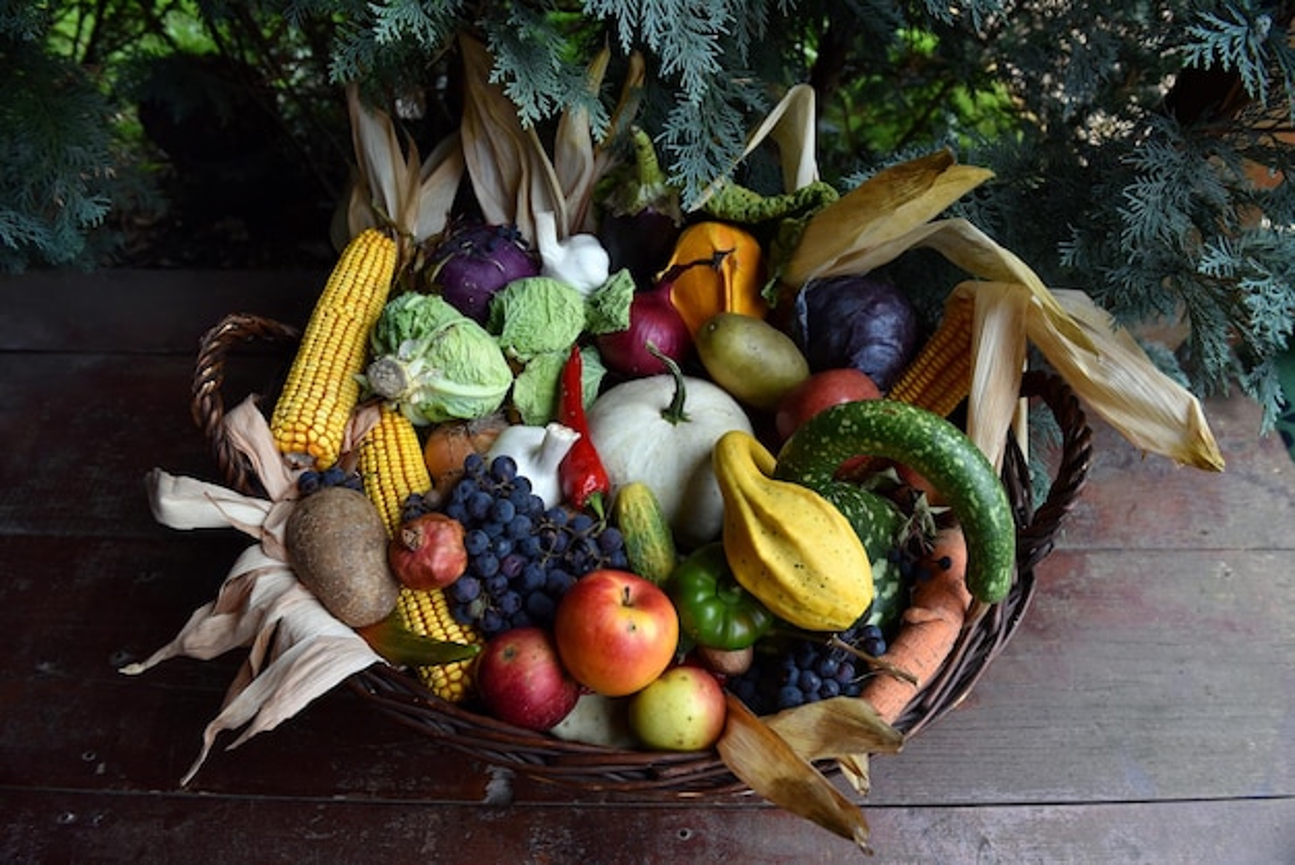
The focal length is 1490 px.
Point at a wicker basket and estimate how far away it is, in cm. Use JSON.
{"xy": [646, 762], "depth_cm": 82.5}
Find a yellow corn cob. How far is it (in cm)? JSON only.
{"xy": [389, 497], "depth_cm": 93.9}
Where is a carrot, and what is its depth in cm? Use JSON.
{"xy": [925, 625], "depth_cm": 90.2}
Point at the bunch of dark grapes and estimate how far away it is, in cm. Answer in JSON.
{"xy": [518, 547], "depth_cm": 89.7}
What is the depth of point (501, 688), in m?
0.85
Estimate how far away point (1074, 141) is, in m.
1.12
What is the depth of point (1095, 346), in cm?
95.3
